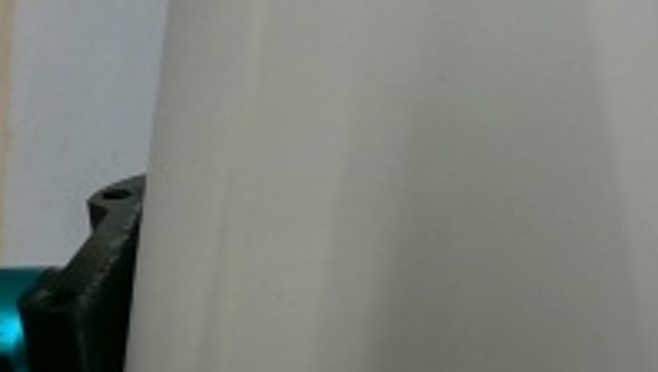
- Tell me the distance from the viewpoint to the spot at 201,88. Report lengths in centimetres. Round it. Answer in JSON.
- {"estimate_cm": 8}
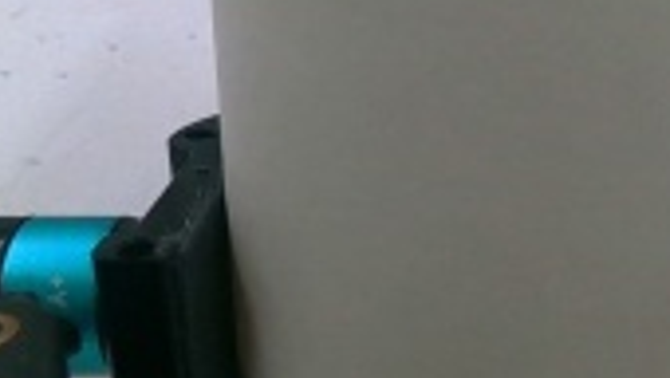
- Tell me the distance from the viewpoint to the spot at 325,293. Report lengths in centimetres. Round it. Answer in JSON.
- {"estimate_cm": 8}
